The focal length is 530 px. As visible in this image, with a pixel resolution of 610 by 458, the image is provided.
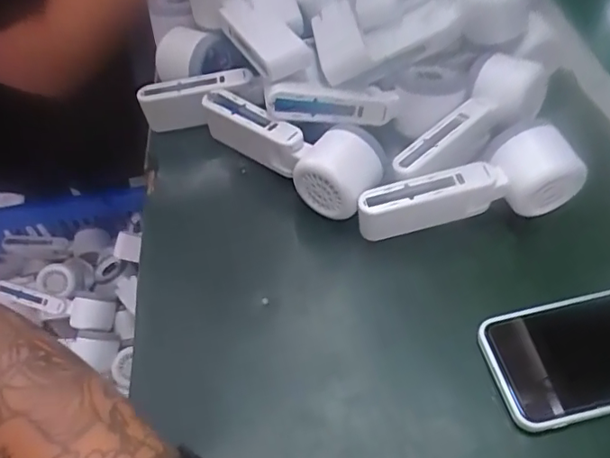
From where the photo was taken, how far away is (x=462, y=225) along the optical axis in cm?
40.4

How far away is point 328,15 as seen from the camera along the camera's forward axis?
469mm

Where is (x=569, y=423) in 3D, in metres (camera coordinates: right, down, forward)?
(0.157, 0.115, 0.315)

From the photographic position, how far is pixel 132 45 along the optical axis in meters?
0.455

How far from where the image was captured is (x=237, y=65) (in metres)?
0.457

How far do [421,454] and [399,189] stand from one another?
0.177m

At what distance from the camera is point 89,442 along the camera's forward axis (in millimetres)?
245

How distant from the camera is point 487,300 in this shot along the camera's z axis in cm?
36.2

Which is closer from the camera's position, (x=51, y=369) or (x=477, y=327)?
(x=51, y=369)

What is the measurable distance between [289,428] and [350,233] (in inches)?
5.98

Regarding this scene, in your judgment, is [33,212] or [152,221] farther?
[33,212]

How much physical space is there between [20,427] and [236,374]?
5.06 inches

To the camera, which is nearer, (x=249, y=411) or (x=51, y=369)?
(x=51, y=369)

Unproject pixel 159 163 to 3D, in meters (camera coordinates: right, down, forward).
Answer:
(-0.126, -0.056, 0.461)

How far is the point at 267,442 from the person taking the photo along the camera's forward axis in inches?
12.71

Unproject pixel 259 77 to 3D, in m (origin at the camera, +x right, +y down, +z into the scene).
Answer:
(-0.039, -0.129, 0.456)

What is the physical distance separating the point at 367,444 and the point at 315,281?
119 mm

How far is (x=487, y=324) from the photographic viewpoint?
35.3 cm

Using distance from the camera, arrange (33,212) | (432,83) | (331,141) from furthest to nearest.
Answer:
(33,212)
(432,83)
(331,141)

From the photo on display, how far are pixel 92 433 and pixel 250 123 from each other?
0.821 ft

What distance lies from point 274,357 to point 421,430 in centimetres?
10.2

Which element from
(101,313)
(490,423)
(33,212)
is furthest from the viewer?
(33,212)

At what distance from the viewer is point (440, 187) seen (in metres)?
0.381
